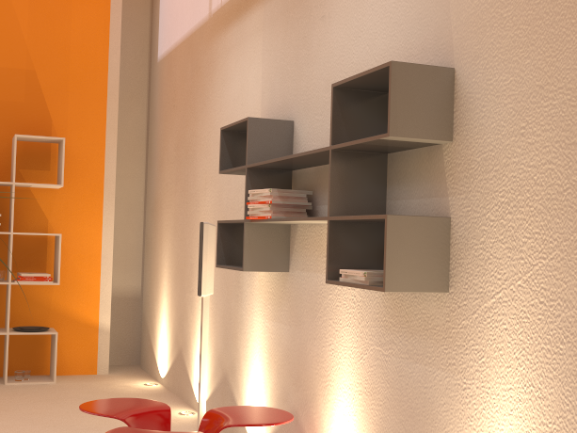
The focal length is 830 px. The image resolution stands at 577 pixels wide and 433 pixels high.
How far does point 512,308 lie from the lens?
8.51ft

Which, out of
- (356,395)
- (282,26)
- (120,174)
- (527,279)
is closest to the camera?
(527,279)

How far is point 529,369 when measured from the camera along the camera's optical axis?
251 centimetres

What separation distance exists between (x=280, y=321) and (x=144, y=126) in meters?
4.02

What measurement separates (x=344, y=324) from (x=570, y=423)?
1473mm

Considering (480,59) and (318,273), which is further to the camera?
(318,273)

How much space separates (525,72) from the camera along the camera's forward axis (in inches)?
102

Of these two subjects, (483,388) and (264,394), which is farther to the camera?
(264,394)

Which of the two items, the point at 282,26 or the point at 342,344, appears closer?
the point at 342,344

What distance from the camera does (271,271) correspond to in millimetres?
4295

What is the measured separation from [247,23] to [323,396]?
7.98 feet

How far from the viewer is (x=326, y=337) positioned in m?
3.87

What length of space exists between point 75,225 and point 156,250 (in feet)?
2.40

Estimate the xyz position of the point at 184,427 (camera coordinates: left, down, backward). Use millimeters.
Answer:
(670, 1354, -5329)

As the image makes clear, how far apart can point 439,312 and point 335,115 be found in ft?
2.89

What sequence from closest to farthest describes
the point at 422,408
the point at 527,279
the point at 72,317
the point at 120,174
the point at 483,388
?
the point at 527,279 < the point at 483,388 < the point at 422,408 < the point at 72,317 < the point at 120,174

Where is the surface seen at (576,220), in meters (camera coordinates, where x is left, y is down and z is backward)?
(-0.80, 0.01, -2.34)

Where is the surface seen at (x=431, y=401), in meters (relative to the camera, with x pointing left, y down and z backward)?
(-0.51, 0.66, -3.00)

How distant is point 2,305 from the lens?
6.95 meters

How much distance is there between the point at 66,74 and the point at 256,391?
12.2ft

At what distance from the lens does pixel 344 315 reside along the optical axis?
12.2 ft

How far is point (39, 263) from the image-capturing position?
7071 mm

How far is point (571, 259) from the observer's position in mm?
2355
